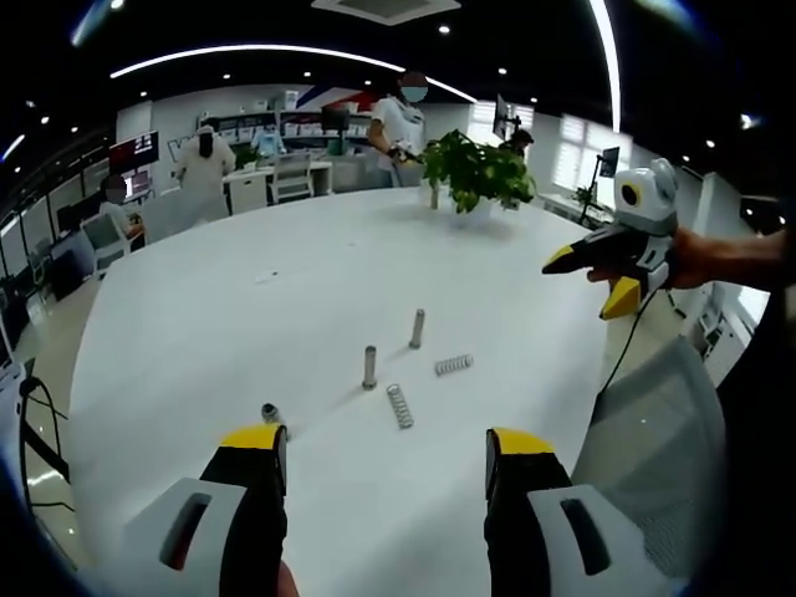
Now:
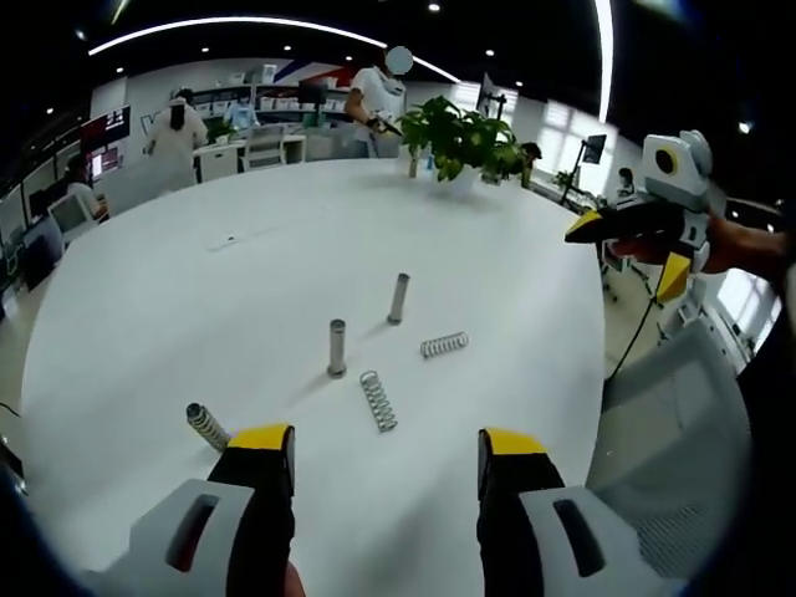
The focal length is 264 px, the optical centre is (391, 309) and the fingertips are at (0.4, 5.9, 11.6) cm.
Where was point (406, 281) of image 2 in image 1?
[423, 315]
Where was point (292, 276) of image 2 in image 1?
[329, 309]
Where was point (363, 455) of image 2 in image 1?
[388, 455]
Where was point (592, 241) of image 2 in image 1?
[570, 271]
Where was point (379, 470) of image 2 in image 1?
[402, 469]
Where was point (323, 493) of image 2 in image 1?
[351, 492]
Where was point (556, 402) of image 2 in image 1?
[548, 412]
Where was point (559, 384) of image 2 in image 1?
[551, 398]
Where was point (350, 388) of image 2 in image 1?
[379, 397]
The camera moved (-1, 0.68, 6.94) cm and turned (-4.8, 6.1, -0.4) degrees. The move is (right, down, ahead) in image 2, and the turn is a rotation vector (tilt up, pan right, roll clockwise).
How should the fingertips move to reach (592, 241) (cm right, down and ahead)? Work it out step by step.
Match in image 1: (570, 271)
Lens distortion: too large to triangulate
Depth ≈ 19.1 cm
Right of the camera ≈ 19.1 cm
Down from the camera ≈ -6.5 cm
Offset = (right, down, depth) − fingertips = (19.1, -6.5, 19.1) − (0.4, 5.9, 11.6) = (18.7, -12.4, 7.5) cm
Between the fingers? no
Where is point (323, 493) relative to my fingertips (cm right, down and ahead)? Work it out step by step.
Match in image 1: (351, 492)
Lens distortion: too large to triangulate
Depth ≈ 14.2 cm
Right of the camera ≈ -4.6 cm
Down from the camera ≈ 12.3 cm
Offset = (right, down, depth) − fingertips = (-4.6, 12.3, 14.2) − (0.4, 5.9, 11.6) = (-5.0, 6.4, 2.6) cm
Between the fingers? no
